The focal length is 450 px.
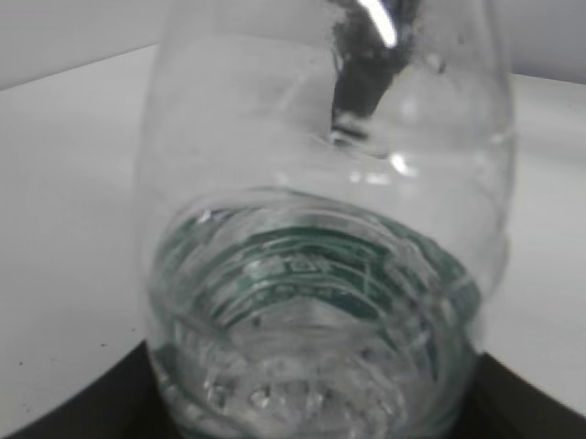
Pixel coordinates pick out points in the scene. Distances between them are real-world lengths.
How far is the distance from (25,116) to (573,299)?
0.396 m

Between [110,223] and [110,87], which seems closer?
[110,223]

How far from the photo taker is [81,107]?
0.385 m

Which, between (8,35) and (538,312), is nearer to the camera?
(538,312)

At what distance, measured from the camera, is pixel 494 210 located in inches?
11.81

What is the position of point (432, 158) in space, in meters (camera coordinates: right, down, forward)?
(0.111, -0.036, 0.360)

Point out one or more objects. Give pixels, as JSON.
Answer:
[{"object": "bottle", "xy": [320, 256]}]

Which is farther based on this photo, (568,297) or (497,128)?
(497,128)

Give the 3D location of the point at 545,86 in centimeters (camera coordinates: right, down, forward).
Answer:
(30.7, -14.4, 55.4)

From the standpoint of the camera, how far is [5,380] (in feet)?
0.538

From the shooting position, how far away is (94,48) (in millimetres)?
492

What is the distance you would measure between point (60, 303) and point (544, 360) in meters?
0.209

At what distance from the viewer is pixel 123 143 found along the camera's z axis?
0.336 metres

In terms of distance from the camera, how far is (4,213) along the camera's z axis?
0.822 feet

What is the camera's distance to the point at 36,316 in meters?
0.190

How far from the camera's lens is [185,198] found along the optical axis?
284mm

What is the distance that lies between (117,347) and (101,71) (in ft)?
1.215

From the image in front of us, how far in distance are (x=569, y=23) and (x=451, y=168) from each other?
358mm
